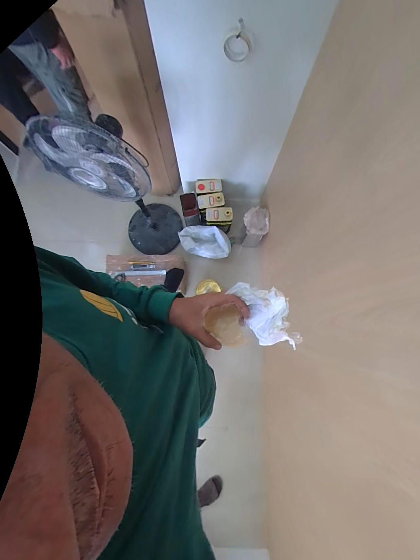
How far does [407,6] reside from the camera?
633mm

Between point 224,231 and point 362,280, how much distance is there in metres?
1.17

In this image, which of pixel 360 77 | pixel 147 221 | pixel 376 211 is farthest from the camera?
pixel 147 221

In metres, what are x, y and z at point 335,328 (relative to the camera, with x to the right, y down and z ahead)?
(0.350, 0.135, 0.692)

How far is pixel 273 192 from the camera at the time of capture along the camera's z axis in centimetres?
150.7

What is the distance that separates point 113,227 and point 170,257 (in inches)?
25.73

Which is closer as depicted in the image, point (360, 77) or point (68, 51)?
point (360, 77)

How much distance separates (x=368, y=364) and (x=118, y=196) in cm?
109.7

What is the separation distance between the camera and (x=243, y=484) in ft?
4.61

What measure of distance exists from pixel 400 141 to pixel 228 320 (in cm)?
47.9

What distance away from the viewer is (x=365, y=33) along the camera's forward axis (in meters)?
0.70

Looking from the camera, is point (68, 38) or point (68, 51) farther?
point (68, 51)

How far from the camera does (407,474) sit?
1.400 ft

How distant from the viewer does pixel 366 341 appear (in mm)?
553

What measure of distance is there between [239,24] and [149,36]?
1.145 ft

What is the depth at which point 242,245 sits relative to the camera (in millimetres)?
1792

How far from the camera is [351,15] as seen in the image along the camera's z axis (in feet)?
2.17

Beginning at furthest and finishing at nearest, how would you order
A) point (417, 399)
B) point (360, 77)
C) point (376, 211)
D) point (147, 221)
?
point (147, 221), point (360, 77), point (376, 211), point (417, 399)

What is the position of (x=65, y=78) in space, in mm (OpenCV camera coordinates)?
(-811, -1132, 1397)

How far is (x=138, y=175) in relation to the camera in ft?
3.11

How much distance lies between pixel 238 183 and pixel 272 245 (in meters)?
0.53

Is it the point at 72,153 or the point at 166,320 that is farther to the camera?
the point at 72,153

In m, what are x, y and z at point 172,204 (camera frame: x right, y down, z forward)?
(-0.289, -0.576, 1.898)
